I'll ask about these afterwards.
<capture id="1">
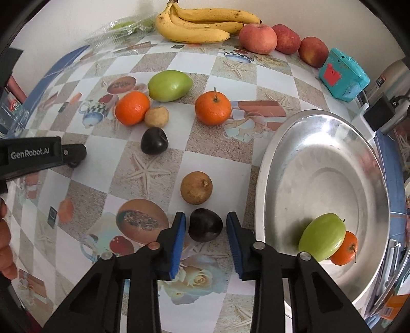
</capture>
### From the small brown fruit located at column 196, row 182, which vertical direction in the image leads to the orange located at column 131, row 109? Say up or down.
up

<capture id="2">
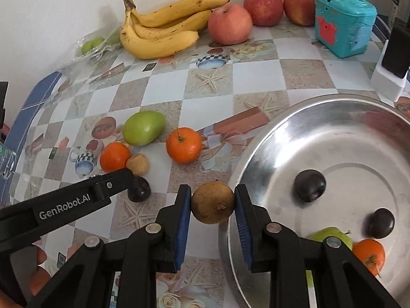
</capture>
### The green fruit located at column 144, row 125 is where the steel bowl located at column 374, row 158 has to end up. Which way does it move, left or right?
left

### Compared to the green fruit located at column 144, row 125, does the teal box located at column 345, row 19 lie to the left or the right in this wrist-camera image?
right

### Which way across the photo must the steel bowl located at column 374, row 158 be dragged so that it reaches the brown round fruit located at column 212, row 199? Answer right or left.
left

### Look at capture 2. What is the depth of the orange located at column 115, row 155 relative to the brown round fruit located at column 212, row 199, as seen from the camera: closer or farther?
farther

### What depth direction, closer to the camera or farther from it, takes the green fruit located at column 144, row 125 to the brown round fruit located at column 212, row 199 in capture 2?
closer

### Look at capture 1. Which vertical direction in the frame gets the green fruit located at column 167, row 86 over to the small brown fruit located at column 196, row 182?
down

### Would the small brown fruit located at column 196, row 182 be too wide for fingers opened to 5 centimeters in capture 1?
nope

